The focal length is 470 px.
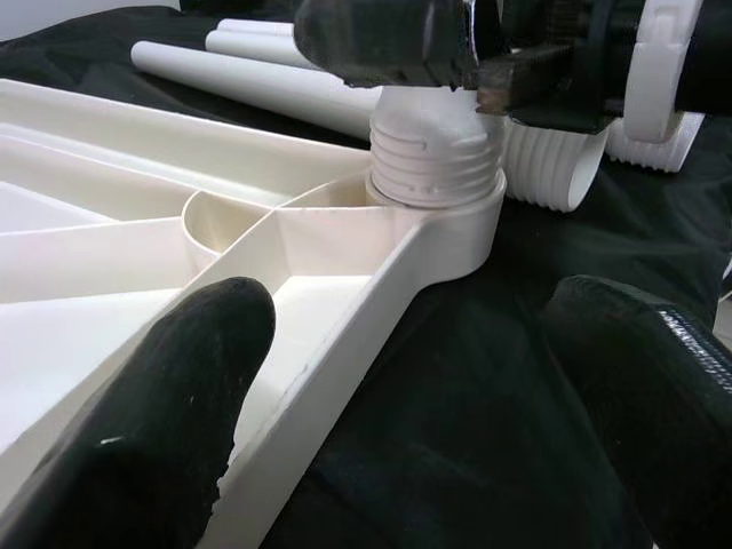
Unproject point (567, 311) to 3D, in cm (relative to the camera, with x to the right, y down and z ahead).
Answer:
(3.9, 0.7, 9.2)

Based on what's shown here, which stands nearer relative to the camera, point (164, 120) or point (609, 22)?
point (609, 22)

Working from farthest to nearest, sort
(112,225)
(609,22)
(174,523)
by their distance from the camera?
(112,225), (609,22), (174,523)

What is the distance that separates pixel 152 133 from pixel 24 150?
68mm

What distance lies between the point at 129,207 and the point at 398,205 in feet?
0.441

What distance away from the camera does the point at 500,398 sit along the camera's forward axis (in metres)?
0.158

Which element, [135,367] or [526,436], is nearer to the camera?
[135,367]

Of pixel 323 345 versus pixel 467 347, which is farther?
pixel 467 347

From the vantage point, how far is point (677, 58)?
4.44 inches

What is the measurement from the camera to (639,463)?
0.070 m

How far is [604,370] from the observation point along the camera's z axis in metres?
0.078

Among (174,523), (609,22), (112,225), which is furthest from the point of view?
(112,225)

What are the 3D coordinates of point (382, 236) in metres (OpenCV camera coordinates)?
(0.005, -0.015, 0.181)

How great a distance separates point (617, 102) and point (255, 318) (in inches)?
4.39

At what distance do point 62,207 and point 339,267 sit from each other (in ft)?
0.523

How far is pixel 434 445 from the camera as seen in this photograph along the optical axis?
145 millimetres

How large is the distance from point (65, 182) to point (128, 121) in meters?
0.044

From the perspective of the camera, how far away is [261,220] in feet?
0.569

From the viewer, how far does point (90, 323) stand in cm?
17.3

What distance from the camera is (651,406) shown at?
68mm

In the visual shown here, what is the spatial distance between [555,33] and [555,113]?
0.021 meters

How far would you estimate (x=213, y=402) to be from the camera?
71mm

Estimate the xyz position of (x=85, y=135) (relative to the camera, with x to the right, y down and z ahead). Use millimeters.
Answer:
(-159, -78, 258)
